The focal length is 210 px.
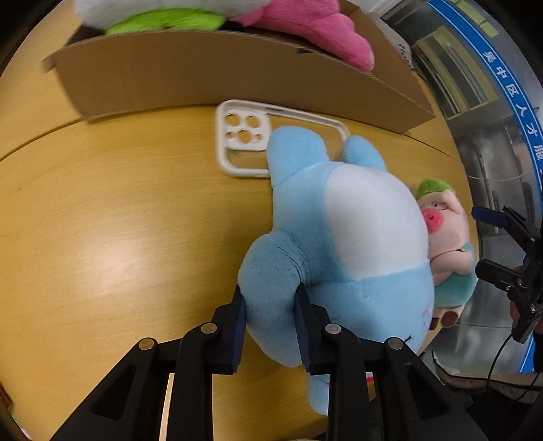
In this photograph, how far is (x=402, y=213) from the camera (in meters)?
0.114

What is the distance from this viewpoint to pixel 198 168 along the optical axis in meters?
0.163

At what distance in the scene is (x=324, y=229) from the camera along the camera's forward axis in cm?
11.1

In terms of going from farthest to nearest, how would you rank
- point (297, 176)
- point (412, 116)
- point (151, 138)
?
point (412, 116) → point (151, 138) → point (297, 176)

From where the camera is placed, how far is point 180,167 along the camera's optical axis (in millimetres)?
157

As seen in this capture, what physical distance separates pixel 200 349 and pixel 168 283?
3.85 inches

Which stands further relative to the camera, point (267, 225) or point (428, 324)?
point (267, 225)

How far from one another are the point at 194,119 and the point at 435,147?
54.2 cm

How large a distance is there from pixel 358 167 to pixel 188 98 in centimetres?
14.5

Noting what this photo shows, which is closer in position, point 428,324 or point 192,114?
point 428,324

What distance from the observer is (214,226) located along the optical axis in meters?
0.164

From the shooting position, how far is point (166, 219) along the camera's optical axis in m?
0.150

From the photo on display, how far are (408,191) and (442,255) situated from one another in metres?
0.134

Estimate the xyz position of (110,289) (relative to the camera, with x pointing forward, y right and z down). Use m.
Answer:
(0.126, -0.125, 0.044)

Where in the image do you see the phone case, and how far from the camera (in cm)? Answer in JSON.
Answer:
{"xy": [238, 136], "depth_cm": 17.7}

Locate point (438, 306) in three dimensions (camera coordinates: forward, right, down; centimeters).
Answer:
(20.7, 23.9, 10.3)

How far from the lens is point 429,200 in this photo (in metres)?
0.200

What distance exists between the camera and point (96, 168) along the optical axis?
0.128 m
